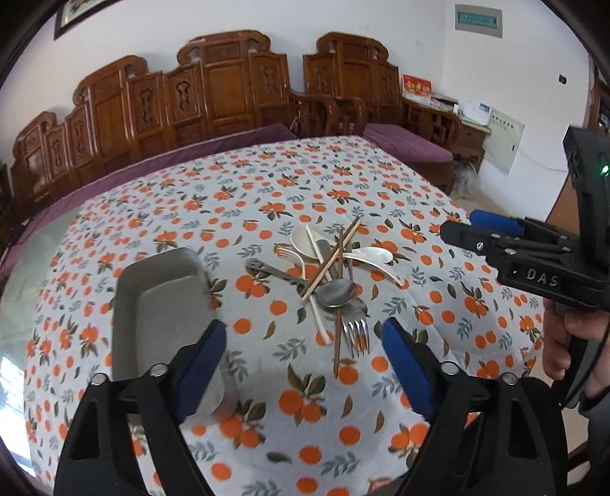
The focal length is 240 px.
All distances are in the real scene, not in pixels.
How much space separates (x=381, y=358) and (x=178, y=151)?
1.24m

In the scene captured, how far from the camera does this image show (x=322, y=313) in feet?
0.91

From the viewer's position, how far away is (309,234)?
13.40 inches

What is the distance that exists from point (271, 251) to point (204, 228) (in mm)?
139

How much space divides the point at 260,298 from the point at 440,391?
0.819 feet

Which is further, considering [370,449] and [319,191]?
[319,191]

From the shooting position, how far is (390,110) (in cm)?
130.2

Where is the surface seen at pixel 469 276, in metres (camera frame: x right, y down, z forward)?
(0.269, 0.027, 0.316)

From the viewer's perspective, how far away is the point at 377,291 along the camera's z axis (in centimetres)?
29.9

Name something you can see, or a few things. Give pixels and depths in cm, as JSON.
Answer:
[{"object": "metal fork", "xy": [355, 332], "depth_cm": 25.8}, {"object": "metal spoon", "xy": [336, 294], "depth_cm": 27.4}, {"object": "grey rectangular tray", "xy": [160, 301], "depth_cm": 27.6}]

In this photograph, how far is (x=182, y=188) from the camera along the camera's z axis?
0.49 meters

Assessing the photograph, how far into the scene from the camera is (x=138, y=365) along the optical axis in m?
0.21

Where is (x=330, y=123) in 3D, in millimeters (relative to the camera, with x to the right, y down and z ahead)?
(96, -508, 764)

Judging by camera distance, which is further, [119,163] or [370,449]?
[119,163]

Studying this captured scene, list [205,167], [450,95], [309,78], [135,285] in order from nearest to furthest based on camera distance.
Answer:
[135,285] → [205,167] → [309,78] → [450,95]

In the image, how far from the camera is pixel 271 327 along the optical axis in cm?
26.3

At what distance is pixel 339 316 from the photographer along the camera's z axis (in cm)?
26.9

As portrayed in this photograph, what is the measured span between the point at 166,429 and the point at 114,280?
0.38m
